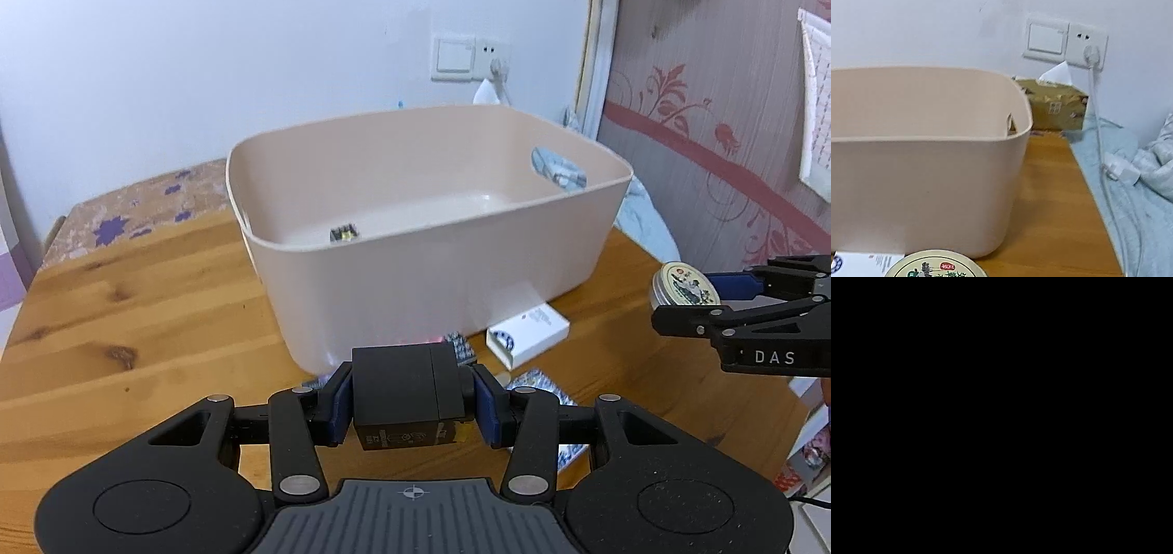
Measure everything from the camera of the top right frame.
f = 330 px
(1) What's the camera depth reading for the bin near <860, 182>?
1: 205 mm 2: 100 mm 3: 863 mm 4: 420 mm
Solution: 1
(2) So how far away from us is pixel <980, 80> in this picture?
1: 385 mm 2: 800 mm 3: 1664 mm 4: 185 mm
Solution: 1
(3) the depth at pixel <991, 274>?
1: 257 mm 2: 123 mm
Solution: 1
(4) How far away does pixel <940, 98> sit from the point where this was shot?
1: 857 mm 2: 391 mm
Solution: 2
